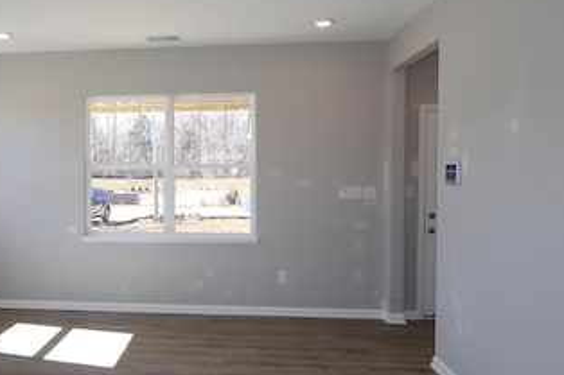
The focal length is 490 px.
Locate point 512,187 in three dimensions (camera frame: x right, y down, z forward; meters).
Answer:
(1.11, 0.00, 2.77)

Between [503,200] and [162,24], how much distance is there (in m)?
2.68

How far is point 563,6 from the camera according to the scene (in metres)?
2.38

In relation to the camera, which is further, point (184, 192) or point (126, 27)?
point (184, 192)

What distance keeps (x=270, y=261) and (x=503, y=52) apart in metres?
2.69

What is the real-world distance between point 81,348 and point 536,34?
348cm

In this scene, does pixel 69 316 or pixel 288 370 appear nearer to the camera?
pixel 288 370

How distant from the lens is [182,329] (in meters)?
4.20

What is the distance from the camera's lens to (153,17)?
11.9ft

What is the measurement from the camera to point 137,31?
398cm

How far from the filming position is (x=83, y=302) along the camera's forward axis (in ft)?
15.0

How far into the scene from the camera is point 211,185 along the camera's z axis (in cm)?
484

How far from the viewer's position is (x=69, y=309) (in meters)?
4.53

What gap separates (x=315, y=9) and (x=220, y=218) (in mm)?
2135

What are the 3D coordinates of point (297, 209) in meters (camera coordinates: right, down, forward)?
(0.10, 0.20, 4.77)

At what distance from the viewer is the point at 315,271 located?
15.8 feet

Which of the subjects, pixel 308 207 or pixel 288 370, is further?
pixel 308 207

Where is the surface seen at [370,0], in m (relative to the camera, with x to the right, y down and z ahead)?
(0.58, -1.31, 3.64)

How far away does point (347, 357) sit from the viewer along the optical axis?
3820 millimetres

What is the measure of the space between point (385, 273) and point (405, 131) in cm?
132

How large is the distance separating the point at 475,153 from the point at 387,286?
2020mm
